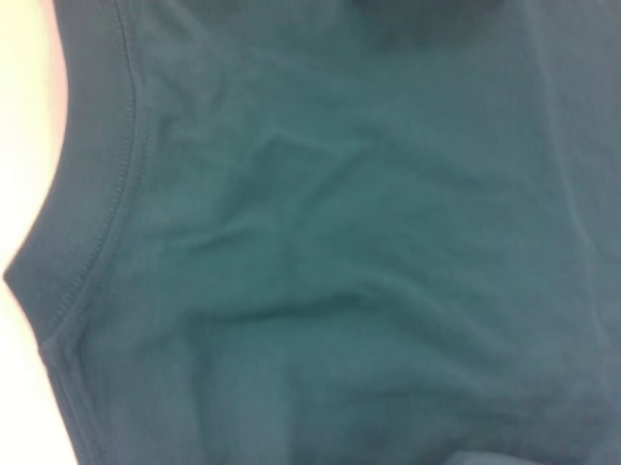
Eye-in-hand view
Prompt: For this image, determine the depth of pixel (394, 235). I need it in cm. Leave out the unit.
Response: 28.4

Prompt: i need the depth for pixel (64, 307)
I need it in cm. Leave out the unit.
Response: 21.2

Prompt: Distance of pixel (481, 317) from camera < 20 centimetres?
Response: Nope.

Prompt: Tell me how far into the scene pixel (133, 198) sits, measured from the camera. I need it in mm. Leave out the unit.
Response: 228

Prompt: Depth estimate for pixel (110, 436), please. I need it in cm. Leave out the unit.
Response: 21.4

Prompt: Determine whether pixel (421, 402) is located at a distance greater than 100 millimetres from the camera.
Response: Yep.

